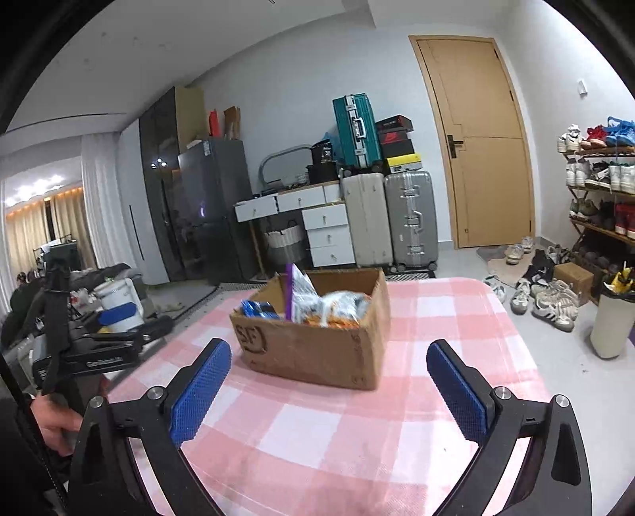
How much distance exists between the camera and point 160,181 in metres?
2.590

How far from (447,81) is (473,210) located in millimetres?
1409

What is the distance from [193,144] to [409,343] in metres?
2.950

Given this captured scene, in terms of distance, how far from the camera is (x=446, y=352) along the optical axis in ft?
0.304

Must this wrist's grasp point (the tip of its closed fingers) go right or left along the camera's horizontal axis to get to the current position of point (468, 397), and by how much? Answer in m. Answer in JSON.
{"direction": "right", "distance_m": 0.048}

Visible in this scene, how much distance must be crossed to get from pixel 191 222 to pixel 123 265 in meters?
1.064

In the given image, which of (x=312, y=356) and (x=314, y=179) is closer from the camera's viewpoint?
(x=312, y=356)

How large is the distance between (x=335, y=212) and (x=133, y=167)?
10.987 ft

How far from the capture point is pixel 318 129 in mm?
2265

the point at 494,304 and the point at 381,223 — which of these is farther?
the point at 381,223

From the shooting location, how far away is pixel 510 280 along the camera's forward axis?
1.450 m

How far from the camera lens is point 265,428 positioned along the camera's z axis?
0.876 ft

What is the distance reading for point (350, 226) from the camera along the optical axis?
83.37 inches

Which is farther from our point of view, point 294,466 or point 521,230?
point 521,230

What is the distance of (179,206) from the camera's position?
2.628m

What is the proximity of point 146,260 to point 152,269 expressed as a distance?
192 millimetres

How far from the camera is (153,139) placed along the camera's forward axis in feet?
7.784

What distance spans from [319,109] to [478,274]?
7.314ft

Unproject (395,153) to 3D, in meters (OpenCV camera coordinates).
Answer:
(0.576, -1.058, 1.867)

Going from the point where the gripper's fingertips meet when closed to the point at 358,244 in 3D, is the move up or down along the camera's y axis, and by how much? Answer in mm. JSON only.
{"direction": "up", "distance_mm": 310}

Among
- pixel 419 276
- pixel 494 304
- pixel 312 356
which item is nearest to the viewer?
pixel 312 356

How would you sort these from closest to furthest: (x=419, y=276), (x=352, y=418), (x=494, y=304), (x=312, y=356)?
(x=352, y=418) → (x=312, y=356) → (x=494, y=304) → (x=419, y=276)

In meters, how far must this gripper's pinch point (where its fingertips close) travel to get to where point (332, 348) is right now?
0.177

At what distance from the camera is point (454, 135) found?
1913 millimetres

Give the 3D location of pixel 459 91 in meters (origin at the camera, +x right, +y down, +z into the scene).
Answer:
(1.325, -1.866, 1.667)

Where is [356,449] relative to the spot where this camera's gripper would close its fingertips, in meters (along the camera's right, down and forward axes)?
(0.030, 0.162, 0.096)

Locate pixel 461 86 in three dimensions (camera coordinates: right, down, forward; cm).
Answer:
(135.0, -191.7, 163.5)
